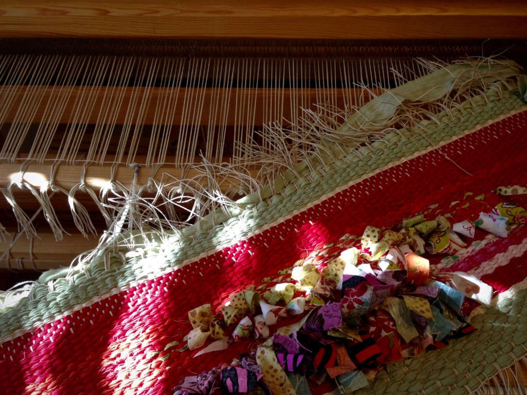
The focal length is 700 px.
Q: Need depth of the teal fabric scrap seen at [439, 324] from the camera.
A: About 79.0 centimeters
